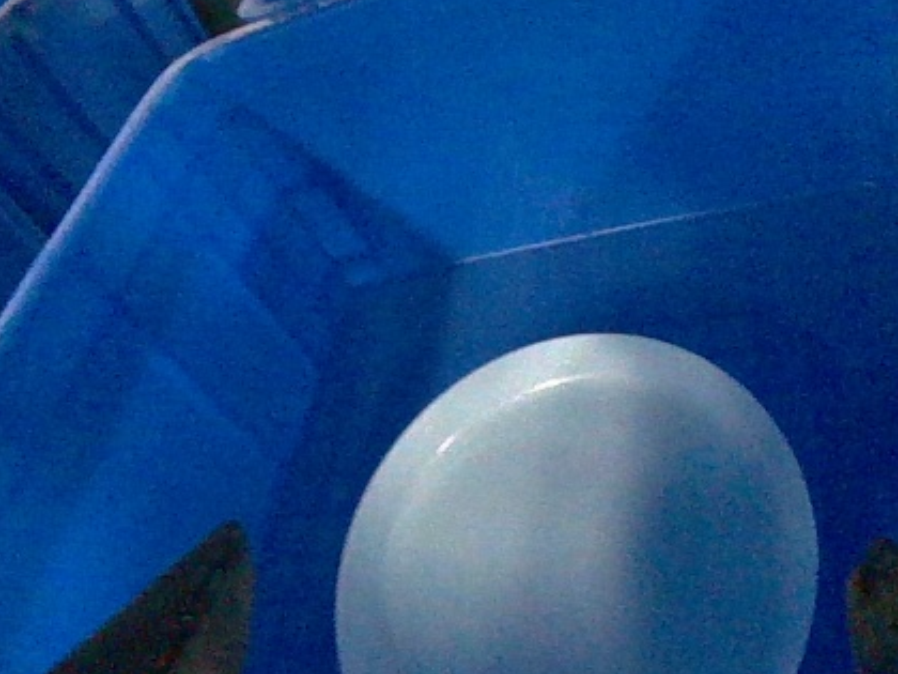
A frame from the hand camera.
What's the spacing between the jaw tips and the blue tray at pixel 751,133? Give it in cm.
Approx. 33.0 cm
